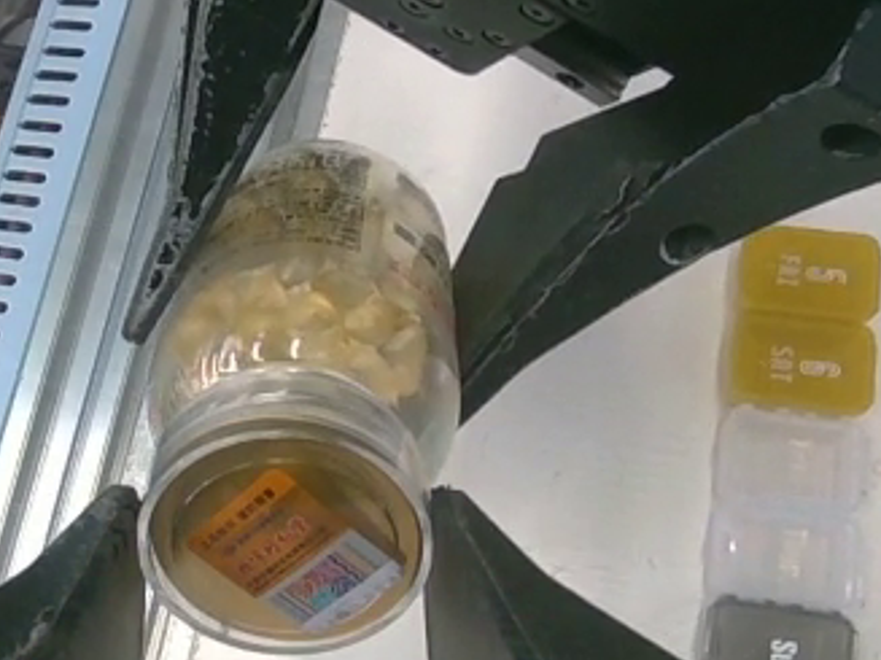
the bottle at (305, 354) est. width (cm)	4.7
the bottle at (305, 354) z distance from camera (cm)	14.8
